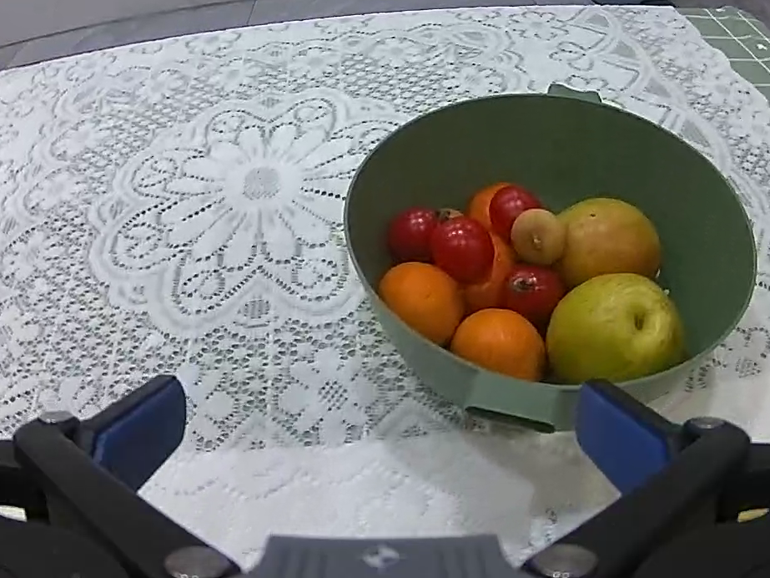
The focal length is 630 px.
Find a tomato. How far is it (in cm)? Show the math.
Location: (459, 242)
Endpoints: (435, 227), (490, 268)
Size in the image = √((490 - 435)² + (268 - 227)²) = 69 px
True size ≈ 3.3 cm
Depth = focal length · true size / size in the image = 630 · 3.3 / 69 = 30.1 cm
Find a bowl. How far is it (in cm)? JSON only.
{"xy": [570, 149], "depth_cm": 35.7}
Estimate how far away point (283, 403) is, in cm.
30.9
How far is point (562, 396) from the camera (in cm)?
20.6
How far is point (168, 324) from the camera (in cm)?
35.0
